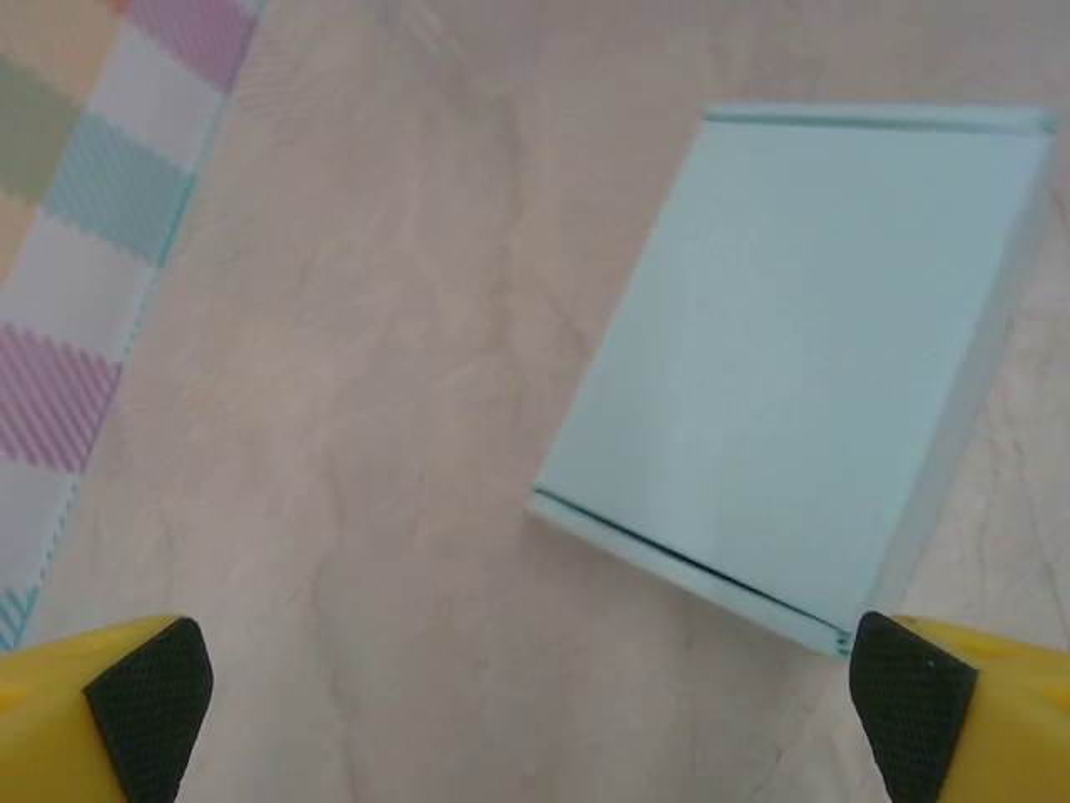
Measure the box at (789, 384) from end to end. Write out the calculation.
Real size ~ 15.3 cm
Opposite edges: (693, 593), (919, 107)
Apparent size = sqrt((919 - 693)**2 + (593 - 107)**2) = 536 px
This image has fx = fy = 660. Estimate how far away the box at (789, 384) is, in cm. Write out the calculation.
Depth = focal length * real size / apparent size = 660 * 15.3 / 536 = 18.8 cm
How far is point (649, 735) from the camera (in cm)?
21.1
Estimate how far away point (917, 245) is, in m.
0.175
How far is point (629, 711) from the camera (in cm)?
21.6
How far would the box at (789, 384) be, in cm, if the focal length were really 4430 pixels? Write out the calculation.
Depth = focal length * real size / apparent size = 4430 * 15.3 / 536 = 126.5 cm
